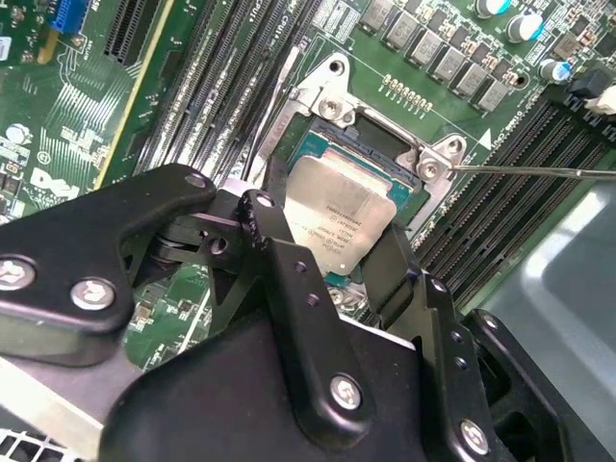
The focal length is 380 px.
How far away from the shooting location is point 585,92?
129 mm

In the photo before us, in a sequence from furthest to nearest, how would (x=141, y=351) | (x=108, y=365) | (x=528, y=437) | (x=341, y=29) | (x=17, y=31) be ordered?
(x=141, y=351)
(x=341, y=29)
(x=17, y=31)
(x=528, y=437)
(x=108, y=365)

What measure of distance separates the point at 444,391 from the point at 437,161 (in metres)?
0.100

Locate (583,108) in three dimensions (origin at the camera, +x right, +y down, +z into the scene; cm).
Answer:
(10.0, -4.4, 13.6)

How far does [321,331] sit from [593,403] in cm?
11.4

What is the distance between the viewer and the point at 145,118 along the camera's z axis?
13.1 centimetres

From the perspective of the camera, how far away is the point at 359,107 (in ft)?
0.462

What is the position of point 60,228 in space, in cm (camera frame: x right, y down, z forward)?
(-4.4, 0.0, 6.8)

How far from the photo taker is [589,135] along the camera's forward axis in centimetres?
14.9

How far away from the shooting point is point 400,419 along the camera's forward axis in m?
0.070

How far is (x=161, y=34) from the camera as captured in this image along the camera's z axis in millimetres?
105

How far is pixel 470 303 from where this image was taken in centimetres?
18.5

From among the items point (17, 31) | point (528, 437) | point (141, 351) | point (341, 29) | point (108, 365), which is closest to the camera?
point (108, 365)

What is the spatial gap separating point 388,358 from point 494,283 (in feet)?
0.397

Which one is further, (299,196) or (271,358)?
(299,196)

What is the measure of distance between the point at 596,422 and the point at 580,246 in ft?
0.232

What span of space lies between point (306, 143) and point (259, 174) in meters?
0.024

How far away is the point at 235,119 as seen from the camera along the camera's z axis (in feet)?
0.478

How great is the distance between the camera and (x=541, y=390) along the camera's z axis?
0.092m

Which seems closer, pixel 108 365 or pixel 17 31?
pixel 108 365

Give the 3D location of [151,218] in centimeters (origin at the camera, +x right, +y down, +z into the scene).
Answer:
(-3.4, -0.2, 8.4)

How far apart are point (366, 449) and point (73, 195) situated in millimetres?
154

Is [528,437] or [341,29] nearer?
[528,437]
